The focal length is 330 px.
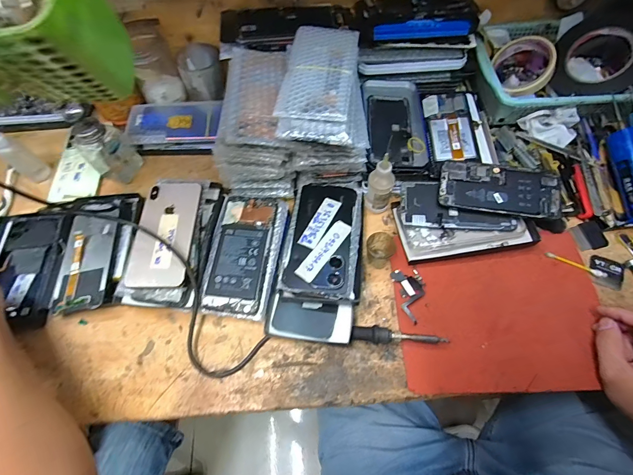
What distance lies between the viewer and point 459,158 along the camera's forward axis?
0.482 metres

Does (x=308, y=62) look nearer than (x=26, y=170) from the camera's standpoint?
Yes

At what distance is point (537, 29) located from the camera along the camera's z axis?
553mm

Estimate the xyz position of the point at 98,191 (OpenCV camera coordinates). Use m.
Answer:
(-0.345, -0.072, 0.516)

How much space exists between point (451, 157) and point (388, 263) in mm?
189

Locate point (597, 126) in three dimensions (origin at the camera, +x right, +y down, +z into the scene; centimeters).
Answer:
(42.4, -16.8, 49.1)

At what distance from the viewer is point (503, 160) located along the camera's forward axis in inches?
20.11

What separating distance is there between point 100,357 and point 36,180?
33.0 centimetres

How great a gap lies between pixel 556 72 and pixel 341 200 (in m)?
0.393

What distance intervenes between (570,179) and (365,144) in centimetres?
31.5

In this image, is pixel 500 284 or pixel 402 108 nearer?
pixel 500 284

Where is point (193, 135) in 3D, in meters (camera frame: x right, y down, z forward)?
(-0.202, -0.166, 0.532)

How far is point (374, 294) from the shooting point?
43.2cm

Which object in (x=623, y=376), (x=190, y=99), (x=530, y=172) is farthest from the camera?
(x=190, y=99)

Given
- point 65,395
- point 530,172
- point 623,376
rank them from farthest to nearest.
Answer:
point 530,172
point 65,395
point 623,376

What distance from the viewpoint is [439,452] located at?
1.596 feet

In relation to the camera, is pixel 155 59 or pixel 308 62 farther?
pixel 155 59

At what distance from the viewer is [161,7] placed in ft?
1.648

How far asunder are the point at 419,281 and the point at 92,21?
1.319ft

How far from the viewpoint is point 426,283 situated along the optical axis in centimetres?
42.5

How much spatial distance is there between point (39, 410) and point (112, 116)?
468 millimetres

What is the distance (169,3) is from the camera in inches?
19.65

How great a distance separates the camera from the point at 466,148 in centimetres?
48.9
